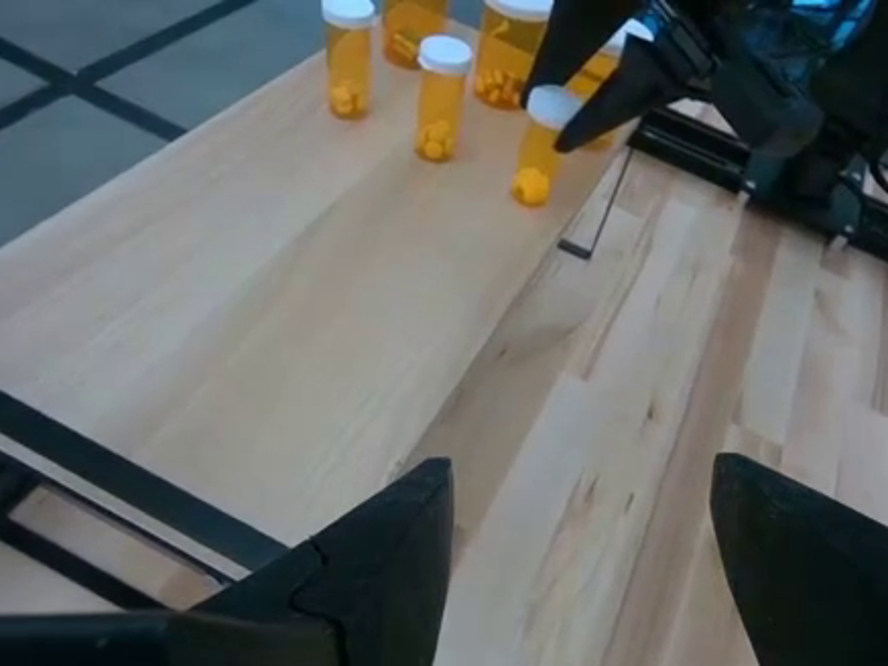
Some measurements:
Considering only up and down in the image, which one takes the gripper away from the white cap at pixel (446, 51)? down
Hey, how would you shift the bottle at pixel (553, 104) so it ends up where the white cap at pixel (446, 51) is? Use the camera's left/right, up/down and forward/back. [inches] left 2.1 in, up 1.2 in, forward 0.3 in
